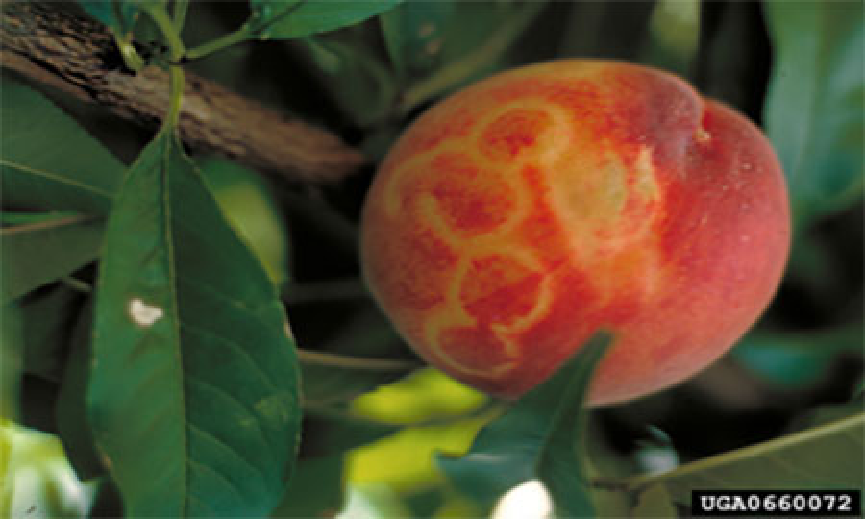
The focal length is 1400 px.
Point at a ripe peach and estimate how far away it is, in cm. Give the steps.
Pixel: (577, 229)
Edge pixels: (362, 241), (789, 214)
Apparent size = sqrt((789 - 362)**2 + (241 - 214)**2) = 428 px
Actual size ~ 6.7 cm
Depth = focal length * actual size / apparent size = 1400 * 6.7 / 428 = 21.9 cm
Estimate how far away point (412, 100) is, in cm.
26.4
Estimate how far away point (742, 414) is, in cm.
29.7
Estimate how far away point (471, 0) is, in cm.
27.1
